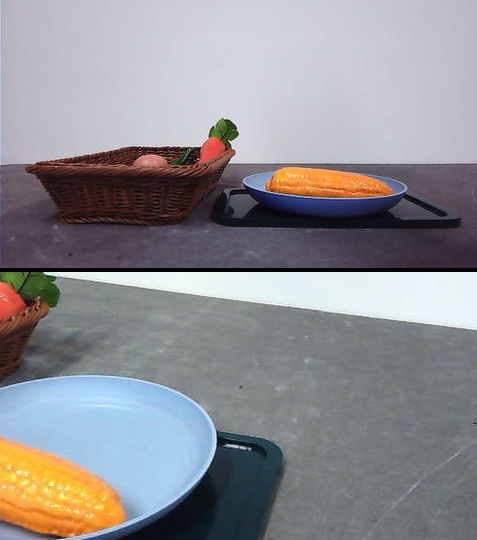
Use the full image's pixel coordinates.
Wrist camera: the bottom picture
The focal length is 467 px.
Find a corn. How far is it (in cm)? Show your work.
Pixel: (18, 481)
Edge pixels: (7, 521), (32, 447)
Span in pixels = √((32 − 7)² + (521 − 447)²) = 78 px
Real span ≈ 4.5 cm
Depth = focal length × real span ÷ span in pixels = 467 × 4.5 ÷ 78 = 26.9 cm
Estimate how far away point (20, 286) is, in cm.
41.5
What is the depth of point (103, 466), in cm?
33.8
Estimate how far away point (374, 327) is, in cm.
64.5
